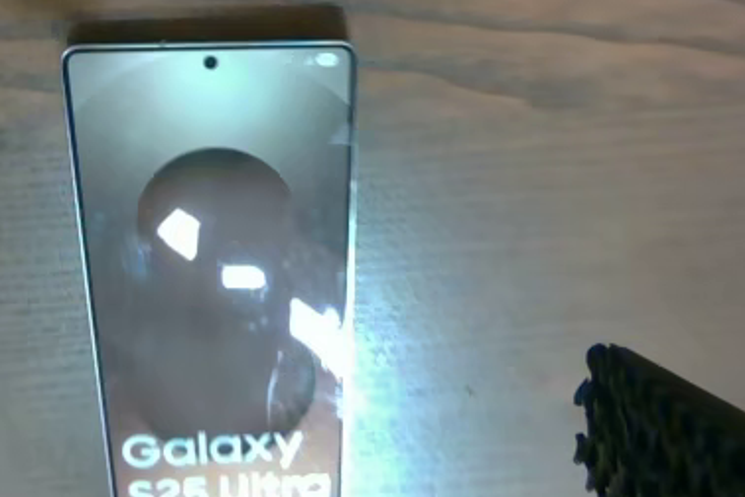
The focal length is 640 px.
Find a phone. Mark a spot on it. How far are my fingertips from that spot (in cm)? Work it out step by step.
Where the fingertips would meet: at (279, 381), depth ~ 9.5 cm
Phone: at (211, 123), depth ~ 17.3 cm
Forward = object depth - fingertip depth = 17.3 - 9.5 = 7.8 cm
Right of the fingertips ~ -1.9 cm
Down from the fingertips ~ -4.2 cm
Total distance = sqrt(forward**2 + right**2 + down**2) = sqrt(7.8**2 + (-1.9)**2 + (-4.2)**2) = 9.1 cm
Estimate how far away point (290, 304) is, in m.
0.192
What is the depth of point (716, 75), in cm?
19.6
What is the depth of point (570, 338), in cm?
22.0
